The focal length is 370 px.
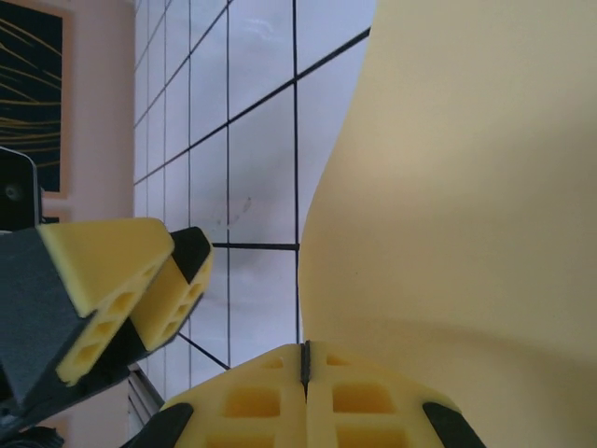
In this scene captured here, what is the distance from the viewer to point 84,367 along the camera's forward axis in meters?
0.136

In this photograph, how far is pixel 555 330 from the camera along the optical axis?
4.15 inches

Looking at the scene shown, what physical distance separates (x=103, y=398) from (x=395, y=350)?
666mm

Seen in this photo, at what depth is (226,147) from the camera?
30.5 centimetres

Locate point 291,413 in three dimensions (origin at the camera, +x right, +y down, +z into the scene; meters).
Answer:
(-0.001, 0.030, 0.060)

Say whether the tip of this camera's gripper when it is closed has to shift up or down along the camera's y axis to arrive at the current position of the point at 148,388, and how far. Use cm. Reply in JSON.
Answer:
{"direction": "down", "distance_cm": 19.9}

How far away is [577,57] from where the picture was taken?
10.2 centimetres

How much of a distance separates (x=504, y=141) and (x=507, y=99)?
0.013 m

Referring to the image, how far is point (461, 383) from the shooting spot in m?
0.129

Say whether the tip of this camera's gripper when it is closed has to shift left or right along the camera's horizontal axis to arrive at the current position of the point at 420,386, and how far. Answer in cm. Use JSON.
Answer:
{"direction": "right", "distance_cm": 2.0}

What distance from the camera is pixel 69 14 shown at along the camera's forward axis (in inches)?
25.21

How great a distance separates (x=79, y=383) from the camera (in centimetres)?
15.9

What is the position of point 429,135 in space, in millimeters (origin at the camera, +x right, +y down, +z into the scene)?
(50, -35, 141)

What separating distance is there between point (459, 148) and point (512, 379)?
0.256 feet

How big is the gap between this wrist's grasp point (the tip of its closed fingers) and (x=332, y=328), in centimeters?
9.6

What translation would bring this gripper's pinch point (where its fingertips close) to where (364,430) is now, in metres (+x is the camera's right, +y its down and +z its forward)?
(0.008, -0.003, -0.036)

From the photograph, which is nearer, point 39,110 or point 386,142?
point 386,142

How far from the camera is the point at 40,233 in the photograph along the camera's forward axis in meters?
0.121

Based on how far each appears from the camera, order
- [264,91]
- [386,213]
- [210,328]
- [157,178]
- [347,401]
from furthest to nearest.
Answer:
[157,178] > [210,328] > [264,91] > [386,213] > [347,401]

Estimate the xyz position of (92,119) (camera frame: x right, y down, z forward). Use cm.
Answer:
(-36.3, -19.3, 64.6)

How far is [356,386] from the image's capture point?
70 mm

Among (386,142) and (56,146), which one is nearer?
(386,142)

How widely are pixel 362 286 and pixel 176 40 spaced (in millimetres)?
396

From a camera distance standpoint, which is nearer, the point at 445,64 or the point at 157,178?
the point at 445,64

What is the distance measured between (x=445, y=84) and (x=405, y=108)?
1.9 cm

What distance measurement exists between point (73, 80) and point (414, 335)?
722 mm

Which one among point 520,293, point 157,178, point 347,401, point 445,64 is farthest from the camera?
point 157,178
